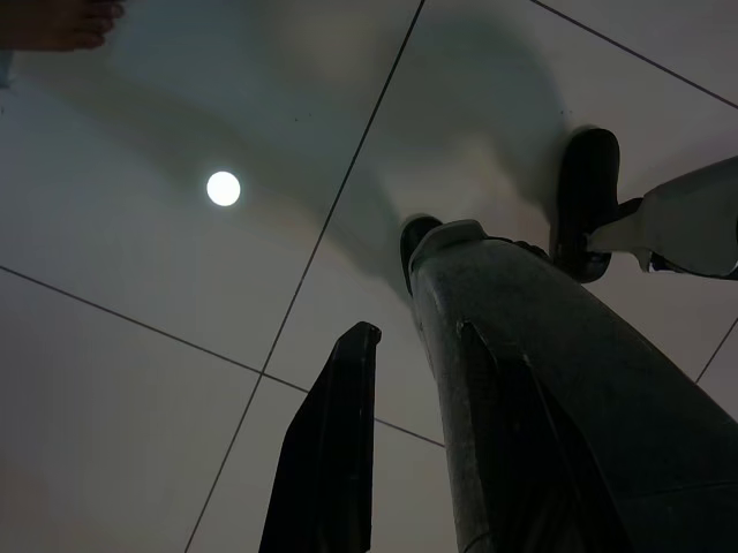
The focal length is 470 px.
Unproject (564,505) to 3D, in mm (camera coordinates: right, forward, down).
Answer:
(27, 66, 33)

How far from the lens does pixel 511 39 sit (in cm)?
53.3

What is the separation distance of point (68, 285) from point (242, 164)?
0.282m

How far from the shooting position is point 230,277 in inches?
23.63

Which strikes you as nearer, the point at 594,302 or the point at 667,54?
the point at 594,302

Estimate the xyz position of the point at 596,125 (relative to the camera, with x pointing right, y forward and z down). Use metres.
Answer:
(0.266, 0.561, -0.182)

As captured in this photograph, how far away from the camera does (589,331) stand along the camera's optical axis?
0.131 meters

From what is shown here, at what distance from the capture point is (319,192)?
0.570 metres

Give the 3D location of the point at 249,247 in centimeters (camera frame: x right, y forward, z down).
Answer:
(-15.9, 58.9, -3.6)

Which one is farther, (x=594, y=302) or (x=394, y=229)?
(x=394, y=229)

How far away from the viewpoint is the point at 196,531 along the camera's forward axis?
0.702 metres

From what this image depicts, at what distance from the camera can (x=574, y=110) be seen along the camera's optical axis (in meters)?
0.556

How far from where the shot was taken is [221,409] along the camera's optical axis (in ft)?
2.130

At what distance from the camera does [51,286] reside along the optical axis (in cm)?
59.8

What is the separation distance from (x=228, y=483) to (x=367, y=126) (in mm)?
540

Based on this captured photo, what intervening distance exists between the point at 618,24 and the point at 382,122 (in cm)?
29.5

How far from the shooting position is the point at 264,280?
0.601 meters

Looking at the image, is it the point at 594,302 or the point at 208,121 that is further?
the point at 208,121

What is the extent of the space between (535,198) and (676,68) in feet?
0.728

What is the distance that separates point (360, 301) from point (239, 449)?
0.937ft

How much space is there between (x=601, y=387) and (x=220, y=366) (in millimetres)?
594
